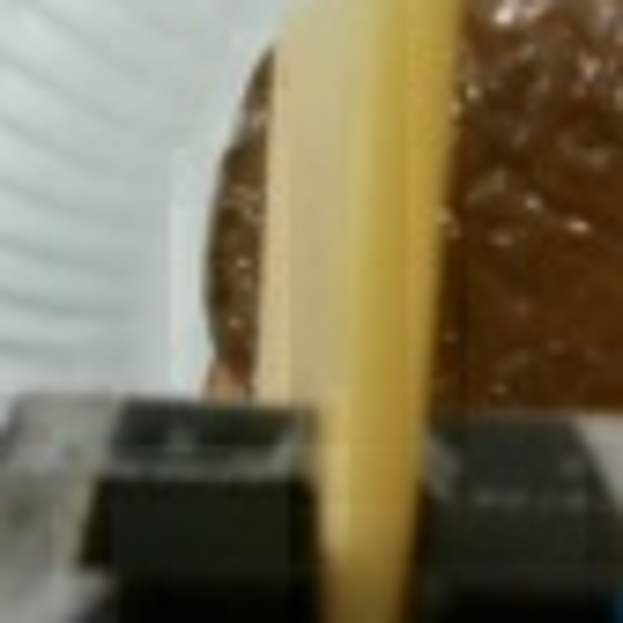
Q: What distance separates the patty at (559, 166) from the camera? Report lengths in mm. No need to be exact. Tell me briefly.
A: It's roughly 110 millimetres from the lens.
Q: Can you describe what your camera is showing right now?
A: A yellow slab that looks like cheese stands upright between my two dark fingertips. Behind it is a glossy brown item that looks like a meat patty, with a pale, ridged surface on the left. The picture is quite blurry.
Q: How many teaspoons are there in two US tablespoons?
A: There are six teaspoons in two US tablespoons.
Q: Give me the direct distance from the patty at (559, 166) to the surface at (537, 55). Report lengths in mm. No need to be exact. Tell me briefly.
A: My estimate is 11 millimetres.
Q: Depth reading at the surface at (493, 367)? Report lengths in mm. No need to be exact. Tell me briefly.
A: I'd say 115 millimetres.
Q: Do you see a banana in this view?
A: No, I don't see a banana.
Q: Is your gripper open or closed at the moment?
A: Closed around something.
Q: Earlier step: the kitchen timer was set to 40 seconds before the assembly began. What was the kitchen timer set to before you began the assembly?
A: 40 seconds.
